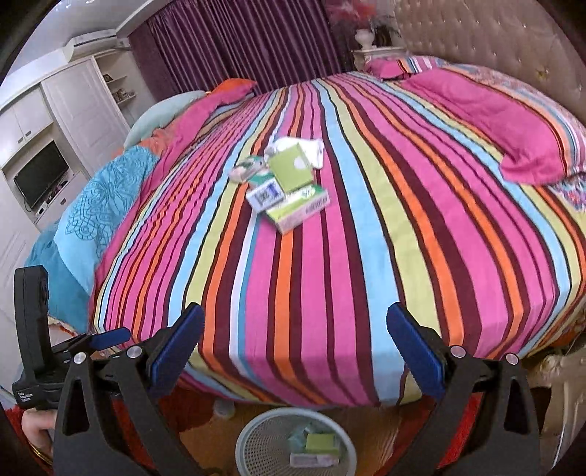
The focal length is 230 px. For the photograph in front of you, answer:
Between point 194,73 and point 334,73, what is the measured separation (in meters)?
1.824

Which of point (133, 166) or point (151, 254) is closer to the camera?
point (151, 254)

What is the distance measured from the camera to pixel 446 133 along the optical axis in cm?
35.8

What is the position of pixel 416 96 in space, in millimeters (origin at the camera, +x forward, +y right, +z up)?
(547, 393, 473)

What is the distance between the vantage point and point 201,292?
11.07 inches

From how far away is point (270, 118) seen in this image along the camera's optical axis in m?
0.737

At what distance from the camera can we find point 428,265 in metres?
0.206

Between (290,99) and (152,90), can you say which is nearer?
(290,99)

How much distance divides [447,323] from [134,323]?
1.460ft

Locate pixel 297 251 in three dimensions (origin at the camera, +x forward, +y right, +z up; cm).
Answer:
(27.6, 0.0, -1.3)

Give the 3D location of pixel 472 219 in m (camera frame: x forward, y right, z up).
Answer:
(0.217, 0.220, 0.026)

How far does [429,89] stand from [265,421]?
105.0 centimetres

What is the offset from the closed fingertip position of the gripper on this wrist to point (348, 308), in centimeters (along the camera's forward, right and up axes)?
(8.2, 5.0, -3.1)

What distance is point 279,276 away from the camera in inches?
10.19

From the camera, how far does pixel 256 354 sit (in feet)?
0.698

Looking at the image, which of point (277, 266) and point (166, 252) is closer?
point (277, 266)

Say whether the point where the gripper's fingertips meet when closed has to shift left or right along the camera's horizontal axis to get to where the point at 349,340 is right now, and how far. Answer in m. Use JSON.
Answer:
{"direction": "right", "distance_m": 0.049}

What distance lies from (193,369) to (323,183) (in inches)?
13.86

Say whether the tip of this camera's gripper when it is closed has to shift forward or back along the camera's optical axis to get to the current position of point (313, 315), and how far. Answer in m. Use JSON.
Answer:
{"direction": "forward", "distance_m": 0.088}

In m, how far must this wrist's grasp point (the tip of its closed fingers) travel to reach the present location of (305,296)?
0.106

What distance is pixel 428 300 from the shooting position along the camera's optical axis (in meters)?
0.186

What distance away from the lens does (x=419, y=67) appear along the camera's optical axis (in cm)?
68.0

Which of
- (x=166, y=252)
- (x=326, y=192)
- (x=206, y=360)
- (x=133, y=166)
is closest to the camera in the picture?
(x=206, y=360)

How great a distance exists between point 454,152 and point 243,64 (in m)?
2.879

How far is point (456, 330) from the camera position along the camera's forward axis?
0.160m

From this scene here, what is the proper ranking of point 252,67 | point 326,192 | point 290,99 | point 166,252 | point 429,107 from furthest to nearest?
1. point 252,67
2. point 290,99
3. point 429,107
4. point 166,252
5. point 326,192

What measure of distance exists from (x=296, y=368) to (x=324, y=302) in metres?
0.076
